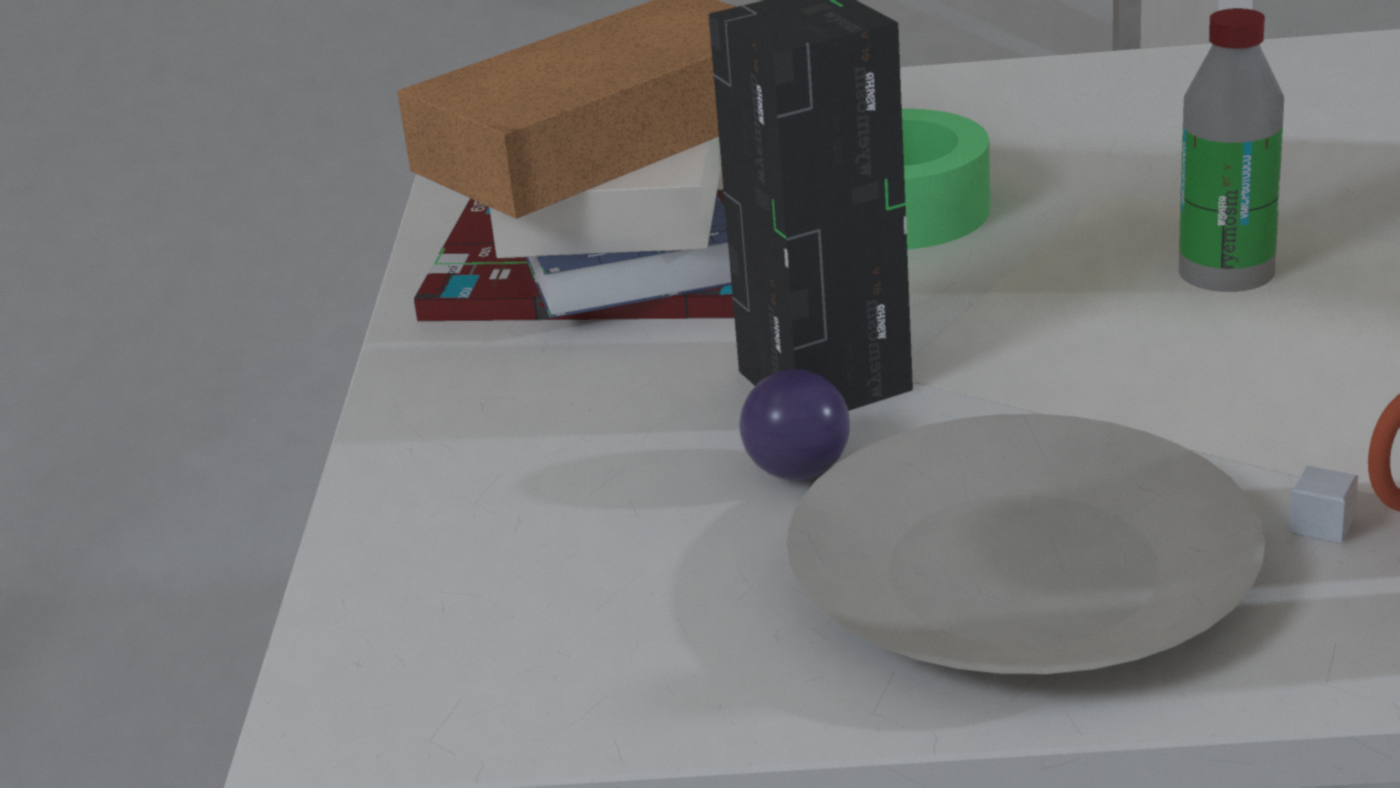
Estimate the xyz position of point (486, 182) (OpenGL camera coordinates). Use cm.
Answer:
(-12.2, 12.1, -120.2)

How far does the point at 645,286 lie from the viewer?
124.5 centimetres

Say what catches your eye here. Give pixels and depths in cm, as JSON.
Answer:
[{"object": "box", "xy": [815, 192], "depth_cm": 107.5}, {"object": "ball", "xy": [794, 424], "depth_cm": 105.1}]

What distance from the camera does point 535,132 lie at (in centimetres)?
118.2

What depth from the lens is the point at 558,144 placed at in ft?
3.921

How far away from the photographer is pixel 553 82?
123.1 cm

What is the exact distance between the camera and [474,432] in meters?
1.159

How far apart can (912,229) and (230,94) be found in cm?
297.8

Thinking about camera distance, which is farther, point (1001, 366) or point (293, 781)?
point (1001, 366)

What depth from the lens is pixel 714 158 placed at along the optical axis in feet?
4.256

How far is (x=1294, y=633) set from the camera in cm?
93.9

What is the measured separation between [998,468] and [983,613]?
117 millimetres

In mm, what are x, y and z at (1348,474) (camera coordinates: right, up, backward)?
(308, -38, -1002)

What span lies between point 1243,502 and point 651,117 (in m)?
0.430

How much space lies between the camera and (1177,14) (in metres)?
3.172

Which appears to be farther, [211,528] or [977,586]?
[211,528]

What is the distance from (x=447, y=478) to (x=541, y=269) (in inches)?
7.10

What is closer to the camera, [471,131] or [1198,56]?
[471,131]
